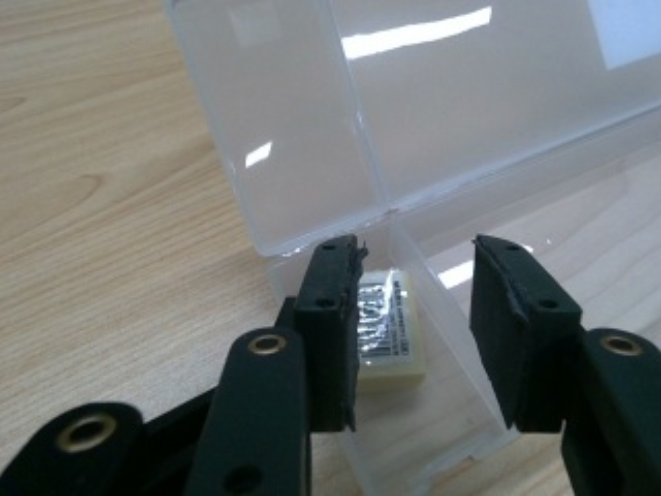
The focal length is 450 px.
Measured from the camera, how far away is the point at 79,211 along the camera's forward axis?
0.557 feet

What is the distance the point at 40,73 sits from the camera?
218mm

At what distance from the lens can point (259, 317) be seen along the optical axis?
0.469 ft

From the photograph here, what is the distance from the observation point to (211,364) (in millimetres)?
135

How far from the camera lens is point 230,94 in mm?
120

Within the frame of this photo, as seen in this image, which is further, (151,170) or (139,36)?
(139,36)

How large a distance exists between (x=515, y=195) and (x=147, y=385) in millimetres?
140

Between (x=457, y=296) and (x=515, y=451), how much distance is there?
0.05 m

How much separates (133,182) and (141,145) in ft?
0.07

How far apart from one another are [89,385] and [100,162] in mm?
91

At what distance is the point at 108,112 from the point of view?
0.20m

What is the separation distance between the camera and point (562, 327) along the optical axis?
68 mm

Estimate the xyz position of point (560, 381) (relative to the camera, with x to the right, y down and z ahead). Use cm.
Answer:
(3.8, 2.2, 7.0)

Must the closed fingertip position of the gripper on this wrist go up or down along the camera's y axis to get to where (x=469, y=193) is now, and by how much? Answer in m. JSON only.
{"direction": "up", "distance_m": 0.027}

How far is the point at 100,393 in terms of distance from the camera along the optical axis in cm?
13.2

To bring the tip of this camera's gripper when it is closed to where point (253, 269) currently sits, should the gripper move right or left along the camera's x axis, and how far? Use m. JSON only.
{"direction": "left", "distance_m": 0.046}

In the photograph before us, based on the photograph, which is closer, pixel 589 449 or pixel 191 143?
pixel 589 449

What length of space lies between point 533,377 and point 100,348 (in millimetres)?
123

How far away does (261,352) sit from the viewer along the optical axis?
6.8 centimetres

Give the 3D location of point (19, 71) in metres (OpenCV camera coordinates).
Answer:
(-0.142, -0.081, 0.219)

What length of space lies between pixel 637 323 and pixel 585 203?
50 mm

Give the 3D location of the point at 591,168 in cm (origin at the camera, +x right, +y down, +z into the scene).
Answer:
(10.7, -3.3, 17.4)

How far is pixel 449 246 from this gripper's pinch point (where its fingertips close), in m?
0.05

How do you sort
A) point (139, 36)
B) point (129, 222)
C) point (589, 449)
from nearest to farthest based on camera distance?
1. point (589, 449)
2. point (129, 222)
3. point (139, 36)

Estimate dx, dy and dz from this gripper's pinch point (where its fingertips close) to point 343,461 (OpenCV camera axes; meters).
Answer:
(-0.017, 0.049, 0.006)

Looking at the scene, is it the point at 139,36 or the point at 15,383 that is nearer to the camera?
the point at 15,383

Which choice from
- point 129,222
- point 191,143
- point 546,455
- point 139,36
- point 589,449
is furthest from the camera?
point 139,36
